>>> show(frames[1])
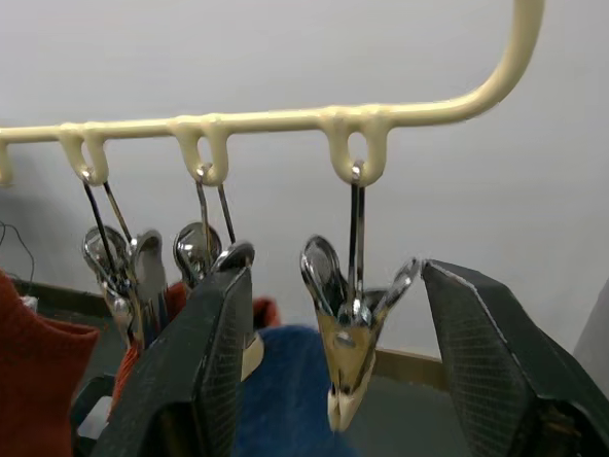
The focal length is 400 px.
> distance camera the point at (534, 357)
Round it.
6 cm
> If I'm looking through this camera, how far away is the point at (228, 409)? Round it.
8 cm
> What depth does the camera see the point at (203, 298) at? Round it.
8 cm
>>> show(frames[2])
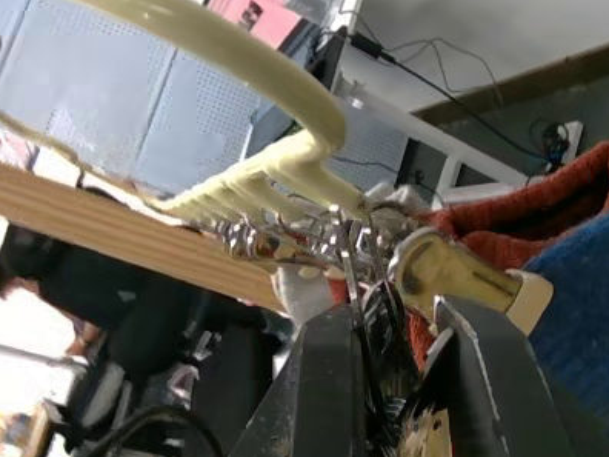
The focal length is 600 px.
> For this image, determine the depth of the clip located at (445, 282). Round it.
11 cm
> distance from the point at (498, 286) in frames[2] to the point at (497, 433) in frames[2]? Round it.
5 cm
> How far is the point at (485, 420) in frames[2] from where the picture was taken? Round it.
7 cm
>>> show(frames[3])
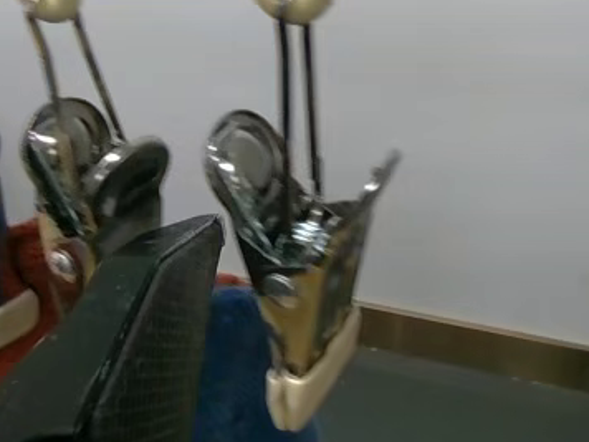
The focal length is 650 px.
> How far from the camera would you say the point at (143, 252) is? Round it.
9 cm
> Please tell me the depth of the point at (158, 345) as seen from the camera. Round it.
8 cm
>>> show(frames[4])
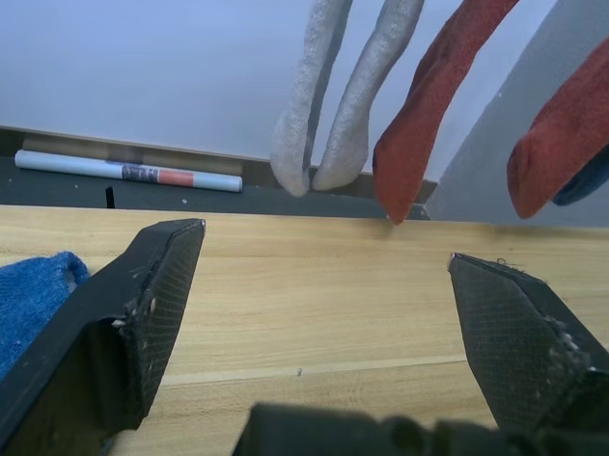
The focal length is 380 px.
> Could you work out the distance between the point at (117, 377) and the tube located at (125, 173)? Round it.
110 cm
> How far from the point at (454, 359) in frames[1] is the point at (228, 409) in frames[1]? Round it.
5 cm
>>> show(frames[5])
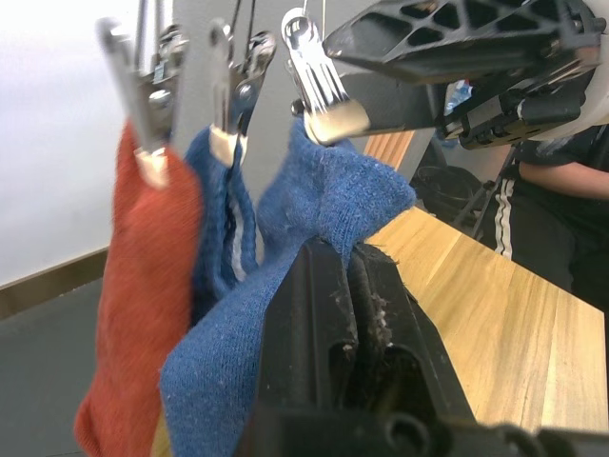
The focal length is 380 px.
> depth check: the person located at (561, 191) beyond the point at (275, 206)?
Yes
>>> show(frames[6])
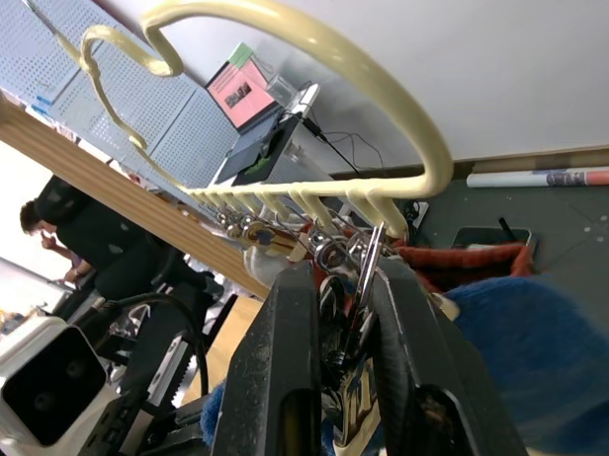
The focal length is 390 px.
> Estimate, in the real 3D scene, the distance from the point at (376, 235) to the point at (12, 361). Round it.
17 cm
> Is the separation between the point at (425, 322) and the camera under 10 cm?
Yes
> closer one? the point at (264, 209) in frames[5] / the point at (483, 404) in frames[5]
The point at (264, 209) in frames[5]
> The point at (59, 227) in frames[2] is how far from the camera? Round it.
58 cm
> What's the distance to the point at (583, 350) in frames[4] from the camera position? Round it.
6 cm
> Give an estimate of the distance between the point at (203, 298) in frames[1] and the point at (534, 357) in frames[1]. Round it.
6 cm
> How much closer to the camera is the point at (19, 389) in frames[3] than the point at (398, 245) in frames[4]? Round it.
26 cm
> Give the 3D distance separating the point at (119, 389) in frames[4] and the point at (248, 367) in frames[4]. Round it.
16 cm
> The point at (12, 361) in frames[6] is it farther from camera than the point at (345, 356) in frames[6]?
Yes
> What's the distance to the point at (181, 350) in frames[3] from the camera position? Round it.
9 cm
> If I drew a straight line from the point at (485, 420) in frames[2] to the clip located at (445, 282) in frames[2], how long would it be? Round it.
4 cm
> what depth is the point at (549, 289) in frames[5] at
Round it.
48 cm
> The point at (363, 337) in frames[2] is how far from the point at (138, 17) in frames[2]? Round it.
5 cm
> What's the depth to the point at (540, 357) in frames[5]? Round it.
39 cm
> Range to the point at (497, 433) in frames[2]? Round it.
6 cm
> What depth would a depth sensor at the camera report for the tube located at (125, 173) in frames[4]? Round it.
104 cm
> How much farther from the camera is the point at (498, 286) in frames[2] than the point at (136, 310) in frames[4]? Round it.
5 cm
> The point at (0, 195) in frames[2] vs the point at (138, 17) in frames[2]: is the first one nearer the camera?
No
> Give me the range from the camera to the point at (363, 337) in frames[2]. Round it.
9 cm
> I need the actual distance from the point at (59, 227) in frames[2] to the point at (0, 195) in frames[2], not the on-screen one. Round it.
5 cm
